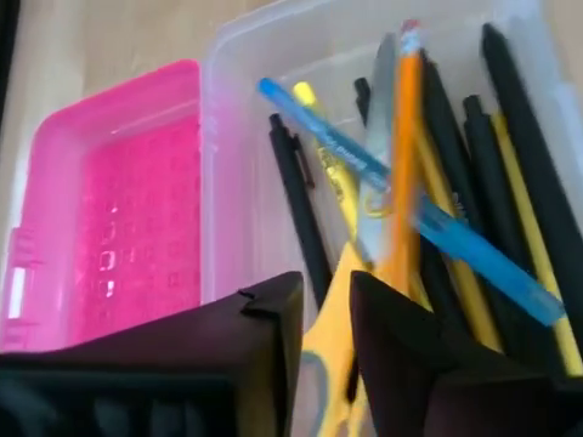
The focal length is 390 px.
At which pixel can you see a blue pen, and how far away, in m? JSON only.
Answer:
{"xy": [447, 233], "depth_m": 0.144}

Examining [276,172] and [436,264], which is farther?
[276,172]

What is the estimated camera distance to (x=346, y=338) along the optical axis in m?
0.14

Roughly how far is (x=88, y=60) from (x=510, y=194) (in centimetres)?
29.3

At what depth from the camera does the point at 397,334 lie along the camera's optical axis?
74mm

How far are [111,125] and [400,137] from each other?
0.586ft

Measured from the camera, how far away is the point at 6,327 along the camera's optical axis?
210 mm

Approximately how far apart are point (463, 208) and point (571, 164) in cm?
4.1

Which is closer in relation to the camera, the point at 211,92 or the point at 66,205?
the point at 211,92

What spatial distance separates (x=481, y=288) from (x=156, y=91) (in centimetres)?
18.8

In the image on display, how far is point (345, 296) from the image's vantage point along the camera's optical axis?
0.482 ft

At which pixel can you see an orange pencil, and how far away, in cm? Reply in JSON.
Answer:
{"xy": [406, 134], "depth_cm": 15.4}

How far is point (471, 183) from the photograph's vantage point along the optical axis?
0.15 metres

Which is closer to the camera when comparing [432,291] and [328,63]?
[432,291]

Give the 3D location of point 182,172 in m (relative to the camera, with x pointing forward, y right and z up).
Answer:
(0.221, -0.062, 0.026)

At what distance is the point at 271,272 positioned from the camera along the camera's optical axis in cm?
18.4

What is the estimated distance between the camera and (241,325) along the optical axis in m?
0.07

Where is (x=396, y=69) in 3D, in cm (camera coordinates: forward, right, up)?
(16.9, 4.5, 6.3)

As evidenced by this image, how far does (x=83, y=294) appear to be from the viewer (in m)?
0.23
